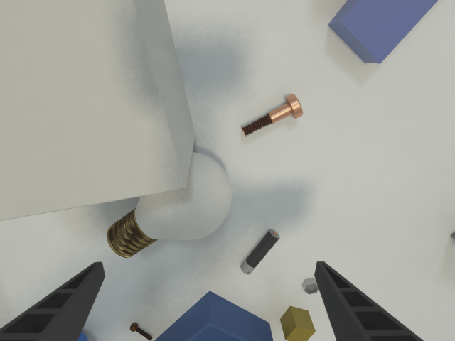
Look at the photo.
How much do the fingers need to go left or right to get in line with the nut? Right by 83 millimeters.
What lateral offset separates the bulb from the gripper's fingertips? Left by 20 millimeters.
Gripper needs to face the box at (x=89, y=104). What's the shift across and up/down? Left by 41 millimeters, up by 64 millimeters.
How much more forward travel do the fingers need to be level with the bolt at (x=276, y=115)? 79 millimeters.
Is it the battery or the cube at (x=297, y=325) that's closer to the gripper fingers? The battery.
